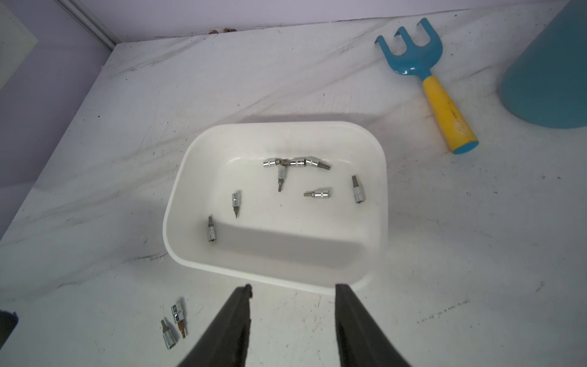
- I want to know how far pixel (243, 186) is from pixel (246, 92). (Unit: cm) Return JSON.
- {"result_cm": 17.2}
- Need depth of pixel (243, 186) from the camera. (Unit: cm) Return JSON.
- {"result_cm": 30.6}
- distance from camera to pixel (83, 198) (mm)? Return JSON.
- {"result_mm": 390}
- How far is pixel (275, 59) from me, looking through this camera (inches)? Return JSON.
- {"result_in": 15.1}
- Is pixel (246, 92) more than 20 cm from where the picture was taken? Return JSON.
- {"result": true}
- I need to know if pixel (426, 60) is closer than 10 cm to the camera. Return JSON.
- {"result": false}
